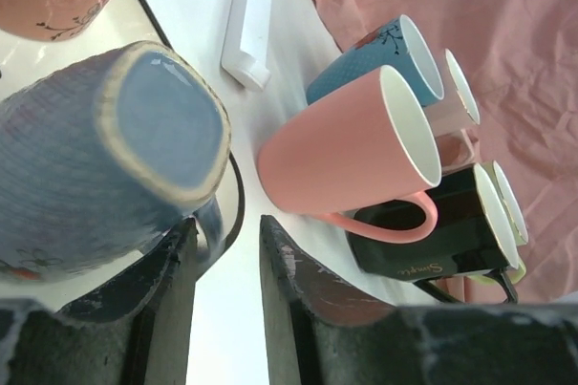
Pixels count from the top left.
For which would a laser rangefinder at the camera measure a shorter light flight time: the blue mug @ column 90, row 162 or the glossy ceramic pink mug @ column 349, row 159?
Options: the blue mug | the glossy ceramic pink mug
the blue mug
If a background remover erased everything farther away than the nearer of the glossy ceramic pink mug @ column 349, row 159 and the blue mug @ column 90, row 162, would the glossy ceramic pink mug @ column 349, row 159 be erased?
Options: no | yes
yes
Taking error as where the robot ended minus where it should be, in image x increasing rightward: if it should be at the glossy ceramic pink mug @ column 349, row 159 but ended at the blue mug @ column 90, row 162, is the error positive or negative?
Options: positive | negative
negative
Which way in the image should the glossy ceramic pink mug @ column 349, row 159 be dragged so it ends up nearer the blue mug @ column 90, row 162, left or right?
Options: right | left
left
